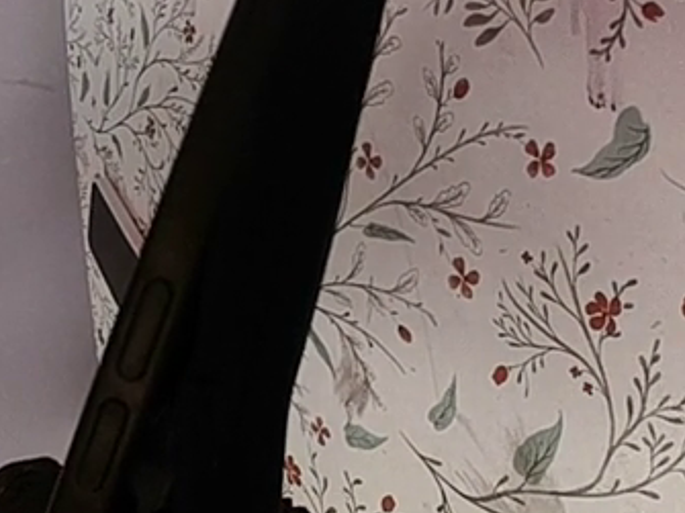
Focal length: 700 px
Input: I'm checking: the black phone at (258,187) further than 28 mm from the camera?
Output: Yes
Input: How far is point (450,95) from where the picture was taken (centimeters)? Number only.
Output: 23.0
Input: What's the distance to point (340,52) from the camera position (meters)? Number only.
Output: 0.069
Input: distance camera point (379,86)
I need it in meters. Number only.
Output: 0.257
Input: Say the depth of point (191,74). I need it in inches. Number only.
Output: 15.1
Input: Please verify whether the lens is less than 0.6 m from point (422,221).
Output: Yes
